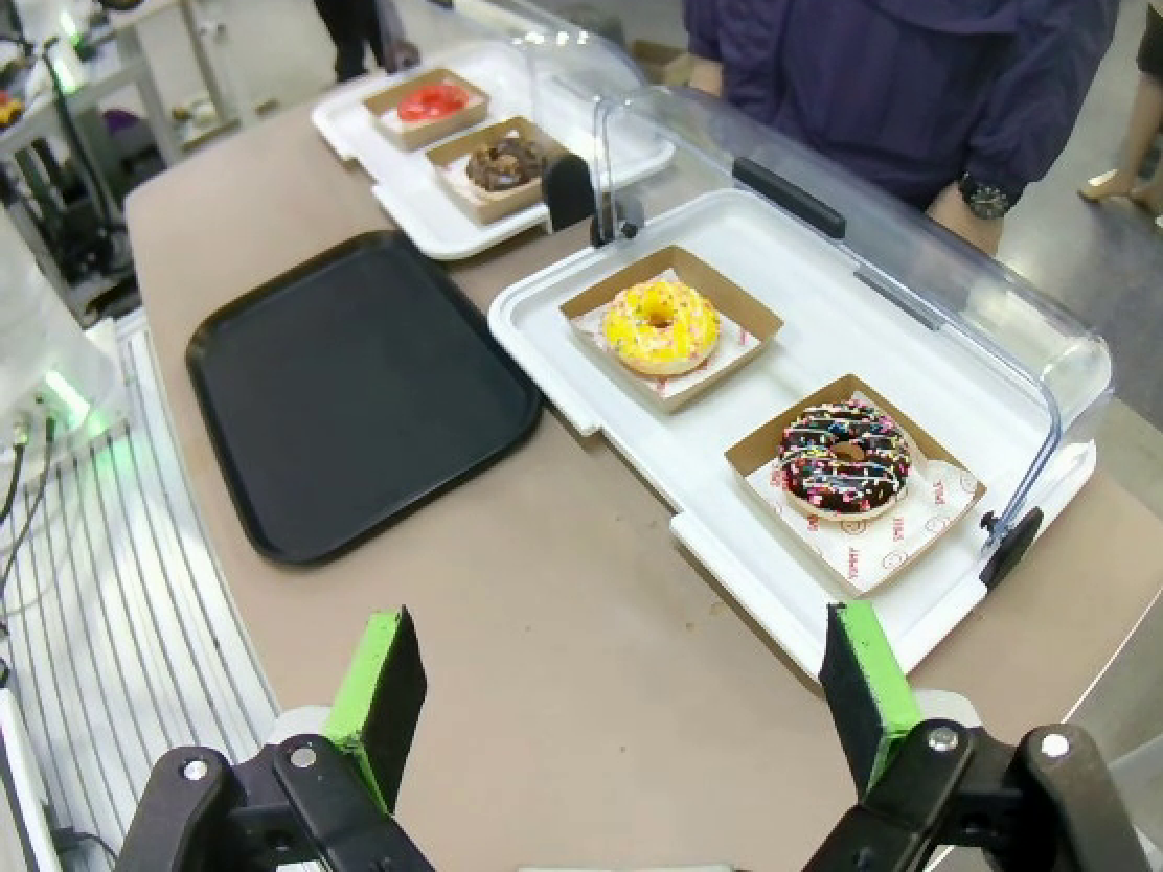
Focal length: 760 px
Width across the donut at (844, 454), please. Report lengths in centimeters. 9.3
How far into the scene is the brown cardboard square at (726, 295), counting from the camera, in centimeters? 65.0
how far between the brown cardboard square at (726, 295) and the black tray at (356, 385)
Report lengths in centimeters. 33.3
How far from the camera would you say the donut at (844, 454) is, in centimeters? 51.1
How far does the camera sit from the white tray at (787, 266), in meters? 0.702
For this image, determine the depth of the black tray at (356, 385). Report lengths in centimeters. 62.0
